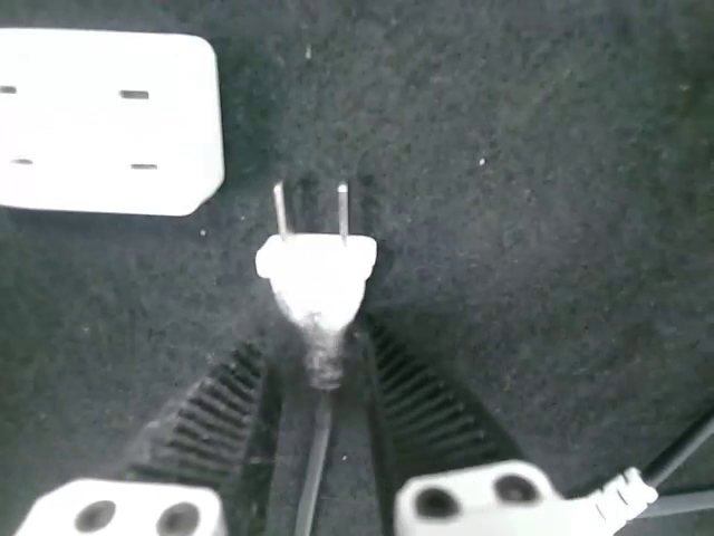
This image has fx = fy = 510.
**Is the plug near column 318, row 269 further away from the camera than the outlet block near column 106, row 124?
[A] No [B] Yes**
B

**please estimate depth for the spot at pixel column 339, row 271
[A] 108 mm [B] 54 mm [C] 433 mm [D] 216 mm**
A

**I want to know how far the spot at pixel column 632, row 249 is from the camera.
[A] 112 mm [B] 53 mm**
A

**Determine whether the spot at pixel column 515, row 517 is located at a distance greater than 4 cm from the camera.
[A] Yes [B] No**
A

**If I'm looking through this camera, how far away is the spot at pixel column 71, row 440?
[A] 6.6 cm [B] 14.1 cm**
B

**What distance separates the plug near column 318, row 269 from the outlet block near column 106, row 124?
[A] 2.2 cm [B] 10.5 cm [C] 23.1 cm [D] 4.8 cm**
D

